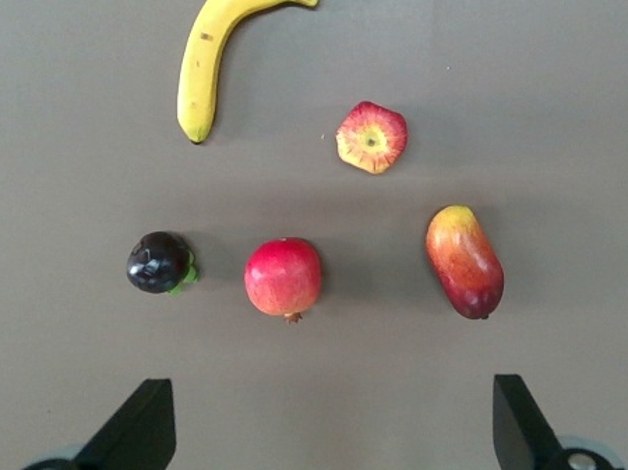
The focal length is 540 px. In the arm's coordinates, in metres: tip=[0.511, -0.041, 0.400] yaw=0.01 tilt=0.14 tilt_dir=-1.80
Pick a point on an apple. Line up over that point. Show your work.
Apple: at (374, 137)
Going straight down, the gripper lands at: (372, 168)
Gap right in the image ≈ 0.002 m
Gap up in the image ≈ 0.028 m
Image right, in the arm's axes = (cos(yaw), sin(yaw)) = (cos(0.01), sin(0.01)) = (1.000, 0.010)
Image up, in the arm's axes = (-sin(yaw), cos(yaw)) = (-0.010, 1.000)
Move = gap right · image right + gap up · image up = 0.002 · (1.000, 0.010) + 0.028 · (-0.010, 1.000) = (0.002, 0.028) m
Target = tip + move = (0.511, -0.041) + (0.002, 0.028) = (0.513, -0.013) m
Distance to move = √(0.002² + 0.028²) = 0.028 m
Already lined up (within 0.02 m)? 0.028 ≥ 0.02, so no
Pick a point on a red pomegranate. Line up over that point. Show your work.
Red pomegranate: at (285, 278)
Going straight down, the gripper lands at: (372, 168)
Gap right in the image ≈ -0.087 m
Gap up in the image ≈ -0.106 m
Image right, in the arm's axes = (cos(yaw), sin(yaw)) = (cos(0.01), sin(0.01)) = (1.000, 0.010)
Image up, in the arm's axes = (-sin(yaw), cos(yaw)) = (-0.010, 1.000)
Move = gap right · image right + gap up · image up = -0.087 · (1.000, 0.010) + (-0.106) · (-0.010, 1.000) = (-0.086, -0.107) m
Target = tip + move = (0.511, -0.041) + (-0.086, -0.107) = (0.425, -0.148) m
Distance to move = √((-0.086)² + (-0.107)²) = 0.137 m
Already lined up (within 0.02 m)? 0.137 ≥ 0.02, so no
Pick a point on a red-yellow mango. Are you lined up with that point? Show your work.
Red-yellow mango: at (465, 260)
Going straight down, the gripper lands at: (372, 168)
Gap right in the image ≈ 0.087 m
Gap up in the image ≈ -0.093 m
Image right, in the arm's axes = (cos(yaw), sin(yaw)) = (cos(0.01), sin(0.01)) = (1.000, 0.010)
Image up, in the arm's axes = (-sin(yaw), cos(yaw)) = (-0.010, 1.000)
Move = gap right · image right + gap up · image up = 0.087 · (1.000, 0.010) + (-0.093) · (-0.010, 1.000) = (0.088, -0.092) m
Target = tip + move = (0.511, -0.041) + (0.088, -0.092) = (0.599, -0.133) m
Distance to move = √(0.088² + (-0.092)²) = 0.127 m
Lined up (within 0.02 m)? 0.127 ≥ 0.02, so no
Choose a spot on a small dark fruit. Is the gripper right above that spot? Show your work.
Small dark fruit: at (161, 264)
Going straight down, the gripper lands at: (372, 168)
Gap right in the image ≈ -0.215 m
Gap up in the image ≈ -0.097 m
Image right, in the arm's axes = (cos(yaw), sin(yaw)) = (cos(0.01), sin(0.01)) = (1.000, 0.010)
Image up, in the arm's axes = (-sin(yaw), cos(yaw)) = (-0.010, 1.000)
Move = gap right · image right + gap up · image up = -0.215 · (1.000, 0.010) + (-0.097) · (-0.010, 1.000) = (-0.214, -0.099) m
Target = tip + move = (0.511, -0.041) + (-0.214, -0.099) = (0.297, -0.140) m
Distance to move = √((-0.214)² + (-0.099)²) = 0.236 m
Lined up (within 0.02 m)? 0.236 ≥ 0.02, so no
